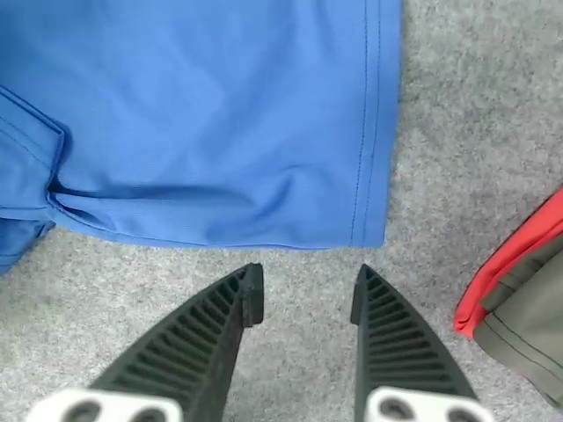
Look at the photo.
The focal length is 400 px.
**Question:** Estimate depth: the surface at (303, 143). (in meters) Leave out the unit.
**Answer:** 0.239

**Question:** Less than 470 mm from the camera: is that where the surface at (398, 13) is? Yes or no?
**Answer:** Yes.

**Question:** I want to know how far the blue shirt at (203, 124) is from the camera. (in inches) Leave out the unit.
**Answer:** 9.1

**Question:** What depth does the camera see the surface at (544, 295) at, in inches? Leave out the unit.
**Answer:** 8.4

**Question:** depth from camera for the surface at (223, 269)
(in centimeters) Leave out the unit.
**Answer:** 25.6

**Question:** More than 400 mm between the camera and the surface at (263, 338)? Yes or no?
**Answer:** No.

